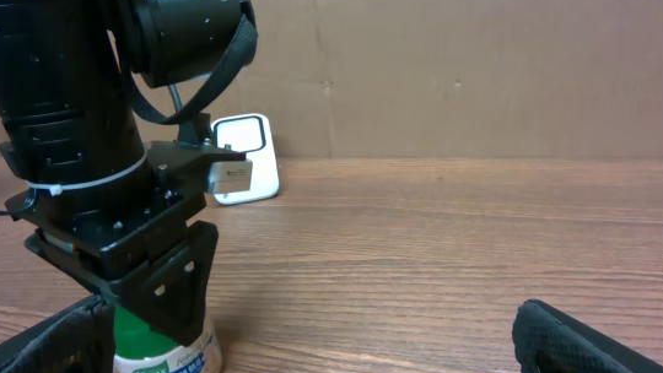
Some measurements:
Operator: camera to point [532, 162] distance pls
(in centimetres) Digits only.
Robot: 57.1
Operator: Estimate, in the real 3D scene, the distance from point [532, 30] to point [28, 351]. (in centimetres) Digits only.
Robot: 58.2
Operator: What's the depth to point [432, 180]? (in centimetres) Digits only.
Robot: 55.0
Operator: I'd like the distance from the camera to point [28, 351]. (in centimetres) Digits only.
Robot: 6.8
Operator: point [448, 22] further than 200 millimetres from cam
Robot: Yes.
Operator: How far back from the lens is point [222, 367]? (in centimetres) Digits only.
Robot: 30.9
